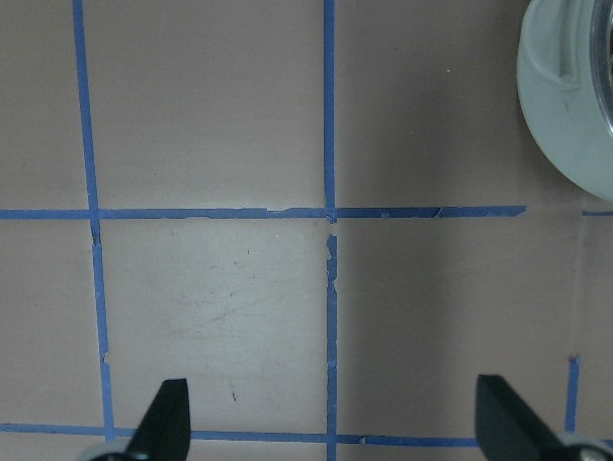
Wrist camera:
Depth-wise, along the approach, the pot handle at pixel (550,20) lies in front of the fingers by 19.0 cm.
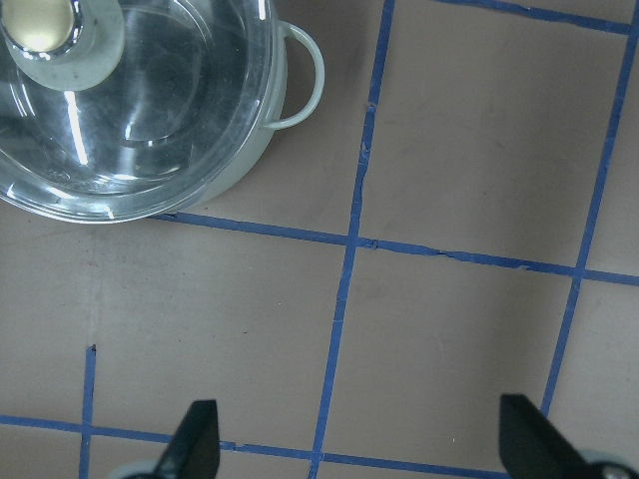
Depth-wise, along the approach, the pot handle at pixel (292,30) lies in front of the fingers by 17.0 cm.
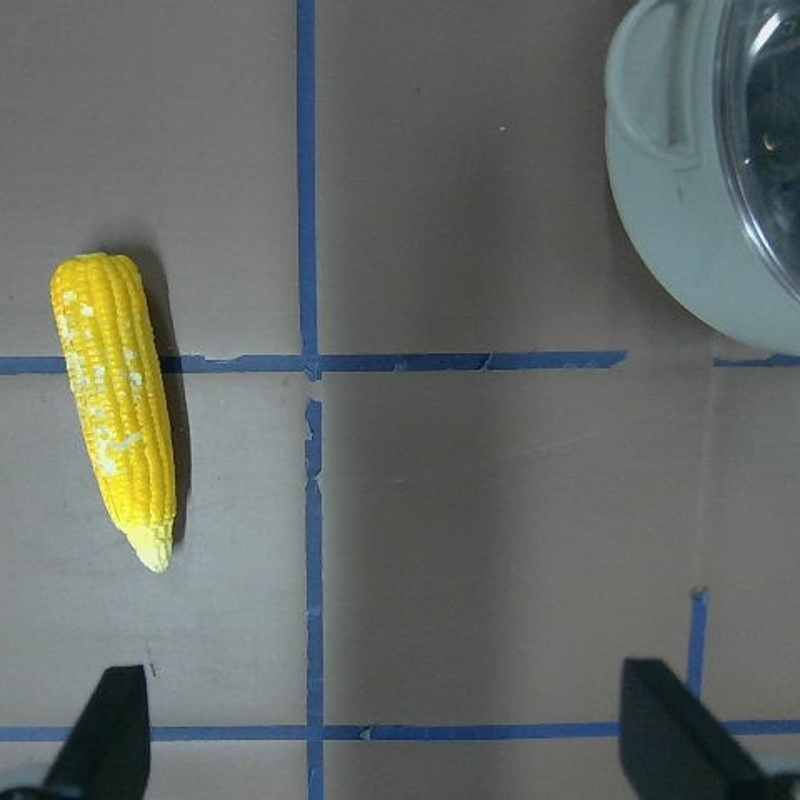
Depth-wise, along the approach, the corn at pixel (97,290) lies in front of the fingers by 25.2 cm.
